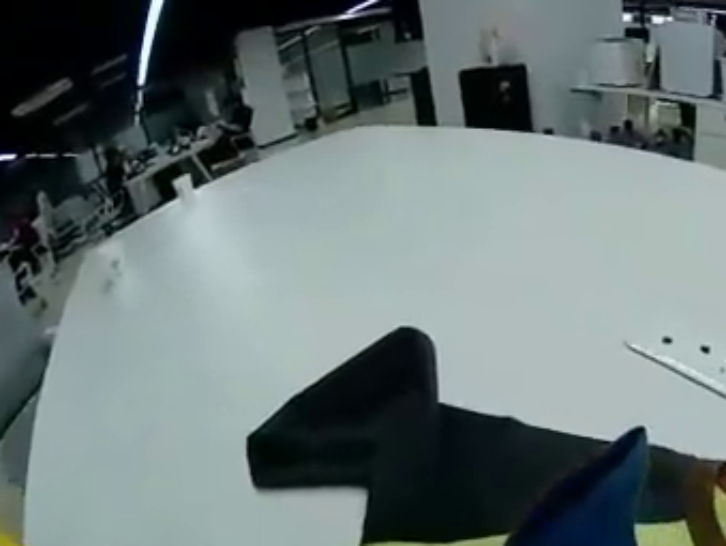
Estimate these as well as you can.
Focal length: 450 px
[INFO] range the spot at (594, 328) to the blue sleeve at (568, 517): 27.4 cm
[INFO] farther from viewpoint the blue sleeve at (568, 517) vs the spot at (482, 341): the spot at (482, 341)
[INFO] depth margin the spot at (444, 118) over the spot at (288, 183): 181.4 cm
